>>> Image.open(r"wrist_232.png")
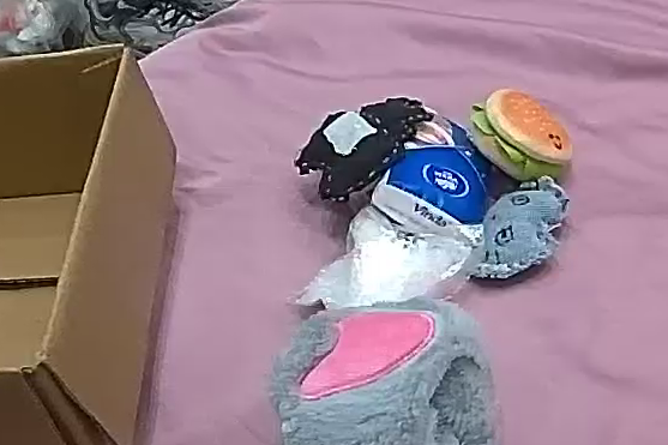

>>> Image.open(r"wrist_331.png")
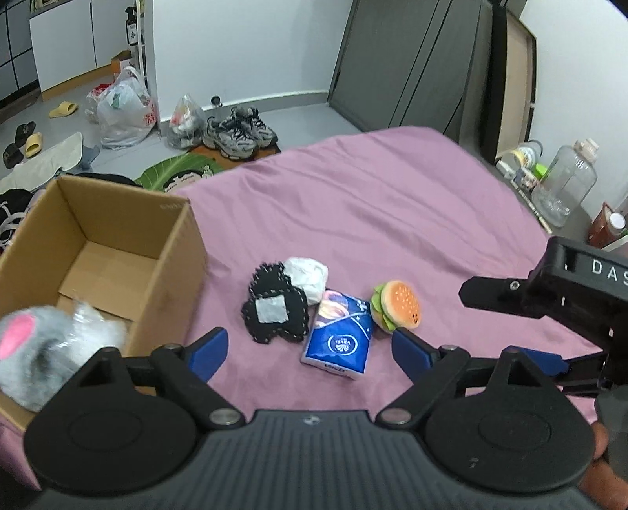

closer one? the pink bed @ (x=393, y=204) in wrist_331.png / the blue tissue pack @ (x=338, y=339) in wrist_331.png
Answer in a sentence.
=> Between the pink bed @ (x=393, y=204) in wrist_331.png and the blue tissue pack @ (x=338, y=339) in wrist_331.png, the one that comes first in depth is the blue tissue pack.
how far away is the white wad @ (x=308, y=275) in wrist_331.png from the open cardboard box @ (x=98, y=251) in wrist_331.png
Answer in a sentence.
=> The direct distance between the open cardboard box @ (x=98, y=251) in wrist_331.png and the white wad @ (x=308, y=275) in wrist_331.png works out to 22.4 centimeters.
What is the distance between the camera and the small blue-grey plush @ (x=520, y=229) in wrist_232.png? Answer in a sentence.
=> The z-distance from the camera to the small blue-grey plush @ (x=520, y=229) in wrist_232.png is 39.8 centimeters.
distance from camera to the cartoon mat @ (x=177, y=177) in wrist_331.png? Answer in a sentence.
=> The range from the camera to the cartoon mat @ (x=177, y=177) in wrist_331.png is 93.0 centimeters.
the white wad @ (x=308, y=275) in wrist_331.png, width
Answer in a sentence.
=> Side to side, the width of the white wad @ (x=308, y=275) in wrist_331.png is about 4.2 centimeters.
